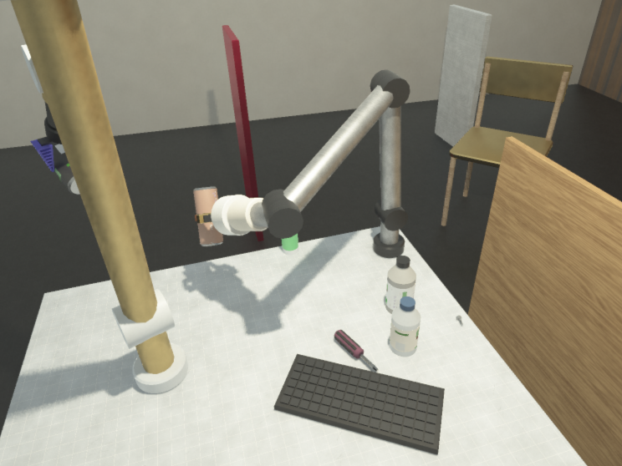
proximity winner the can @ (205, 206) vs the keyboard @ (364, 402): the keyboard
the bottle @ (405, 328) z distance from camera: 91 centimetres
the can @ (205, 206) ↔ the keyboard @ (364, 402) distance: 54 centimetres
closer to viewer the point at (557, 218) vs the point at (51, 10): the point at (51, 10)
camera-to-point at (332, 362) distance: 94 centimetres
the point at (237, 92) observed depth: 214 centimetres
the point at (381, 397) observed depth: 86 centimetres
